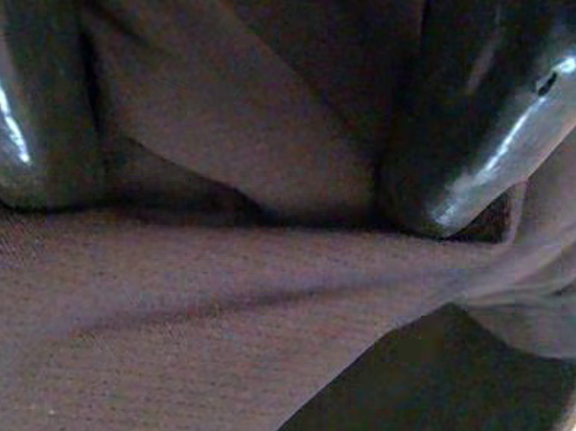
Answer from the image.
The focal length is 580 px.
Q: What distance separates the spot at (78,374) from the camera?
A: 8.0 cm
Q: What distance is the spot at (48,309) from the camera at?
A: 7.7 cm
Q: Say how far the spot at (370,121) is from the spot at (48,309).
A: 5.6 cm
Q: Next, the distance between the spot at (5,177) and the spot at (388,32).
A: 5.9 cm
